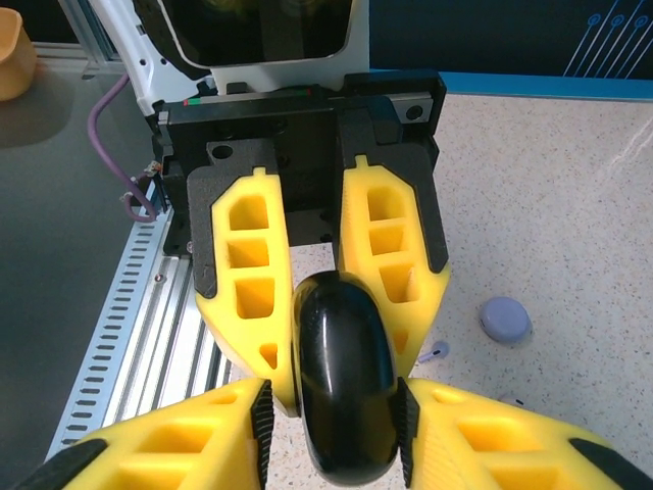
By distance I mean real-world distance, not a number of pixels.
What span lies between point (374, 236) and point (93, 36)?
0.744 metres

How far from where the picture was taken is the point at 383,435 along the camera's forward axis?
0.082 m

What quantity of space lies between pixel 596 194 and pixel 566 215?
0.066 meters

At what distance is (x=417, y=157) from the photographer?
0.394ft

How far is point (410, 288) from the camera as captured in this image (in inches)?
4.41

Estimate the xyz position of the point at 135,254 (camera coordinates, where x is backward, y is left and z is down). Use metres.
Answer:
(-0.470, 0.228, 0.007)

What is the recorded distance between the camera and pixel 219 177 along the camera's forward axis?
0.373 ft

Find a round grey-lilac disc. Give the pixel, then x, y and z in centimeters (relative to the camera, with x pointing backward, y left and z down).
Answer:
(506, 320), at (-41.4, -18.6, 7.4)

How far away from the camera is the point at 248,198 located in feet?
0.368

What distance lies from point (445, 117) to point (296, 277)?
364mm

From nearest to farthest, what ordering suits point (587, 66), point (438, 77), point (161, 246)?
point (438, 77), point (161, 246), point (587, 66)

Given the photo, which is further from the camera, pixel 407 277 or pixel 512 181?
pixel 512 181

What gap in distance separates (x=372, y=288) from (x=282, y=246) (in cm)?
2.7

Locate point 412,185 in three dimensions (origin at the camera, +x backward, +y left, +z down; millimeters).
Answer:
(-117, -25, -19)

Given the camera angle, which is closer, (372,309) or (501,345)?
(372,309)

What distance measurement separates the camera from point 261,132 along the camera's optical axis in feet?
0.417

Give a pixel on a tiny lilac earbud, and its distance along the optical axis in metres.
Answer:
[435,351], 0.404 metres

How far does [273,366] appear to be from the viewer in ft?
0.332

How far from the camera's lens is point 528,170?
563 millimetres
